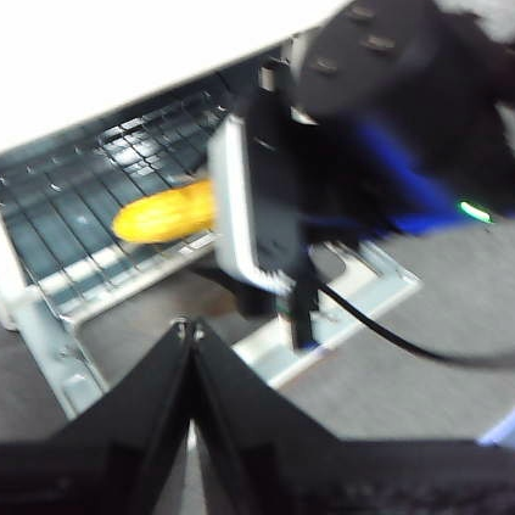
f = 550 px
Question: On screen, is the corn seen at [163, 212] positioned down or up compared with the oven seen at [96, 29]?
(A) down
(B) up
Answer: A

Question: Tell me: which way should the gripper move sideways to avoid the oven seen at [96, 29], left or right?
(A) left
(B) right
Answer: B

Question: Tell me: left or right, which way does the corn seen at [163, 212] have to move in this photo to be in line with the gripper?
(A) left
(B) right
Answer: B

